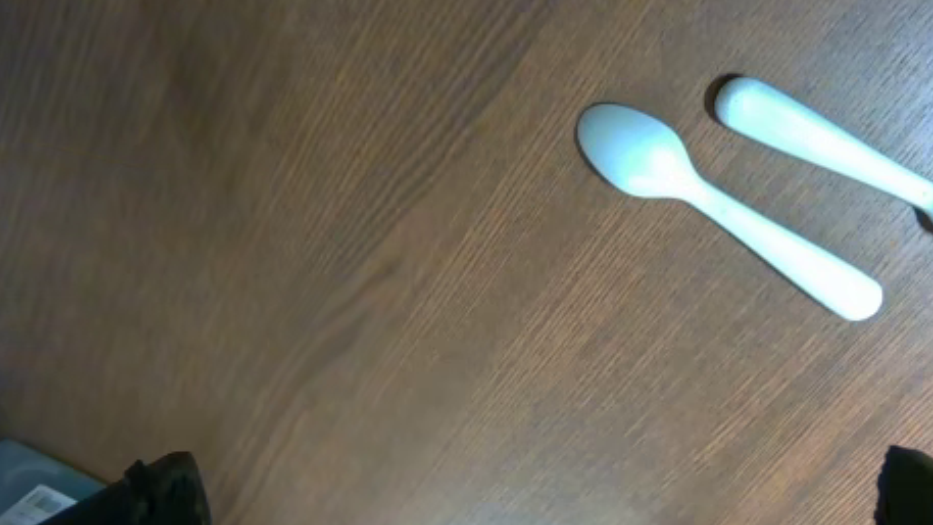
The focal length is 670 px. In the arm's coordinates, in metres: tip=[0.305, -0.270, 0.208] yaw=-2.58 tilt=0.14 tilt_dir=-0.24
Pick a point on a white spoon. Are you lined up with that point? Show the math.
White spoon: pixel (633, 148)
Going straight down, the gripper lands at: (574, 170)
Gap right in the image ≈ 0.025 m
Gap up in the image ≈ 0.013 m
Image right, in the arm's axes = (cos(yaw), sin(yaw)) = (cos(-2.58), sin(-2.58)) = (-0.846, -0.533)
Image up, in the arm's axes = (-sin(yaw), cos(yaw)) = (0.533, -0.846)
Move = gap right * image right + gap up * image up = 0.025 * (-0.846, -0.533) + 0.013 * (0.533, -0.846) = (-0.014, -0.024) m
New position = tip + move = (0.305, -0.270) + (-0.014, -0.024) = (0.291, -0.294) m
Distance to move = sqrt((-0.014)^2 + (-0.024)^2) = 0.028 m
Lined up (within 0.02 m)? 0.028 >= 0.02, so no
